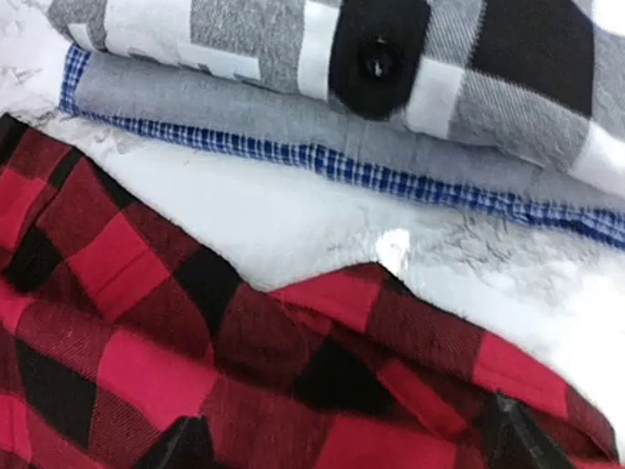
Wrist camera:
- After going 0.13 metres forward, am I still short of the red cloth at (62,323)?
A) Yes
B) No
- B) No
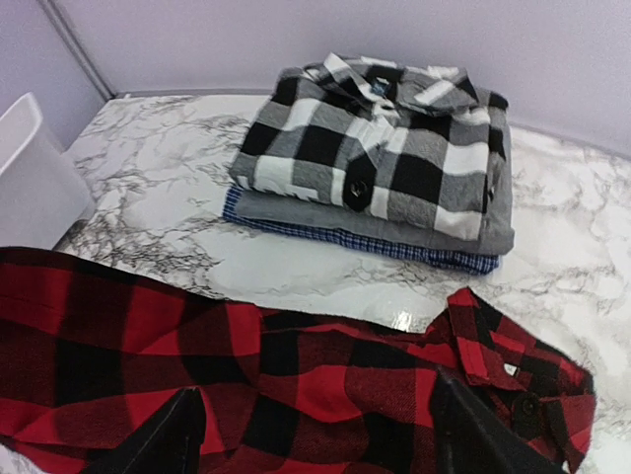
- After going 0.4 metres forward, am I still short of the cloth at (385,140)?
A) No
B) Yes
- A) No
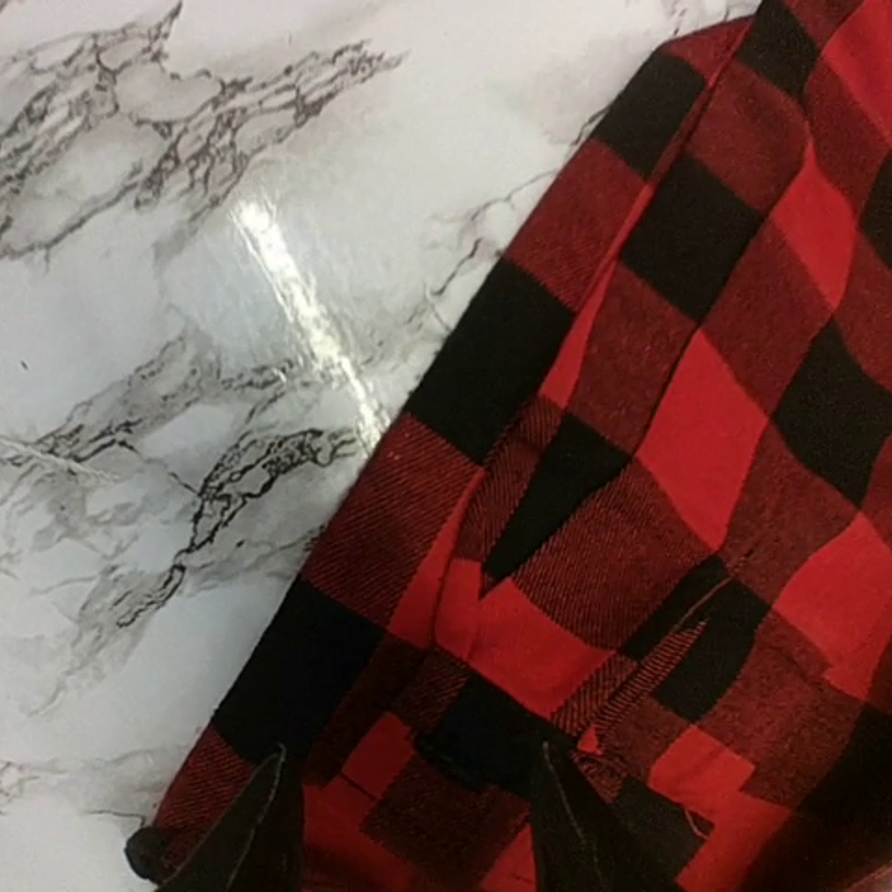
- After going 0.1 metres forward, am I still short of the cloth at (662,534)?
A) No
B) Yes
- A) No
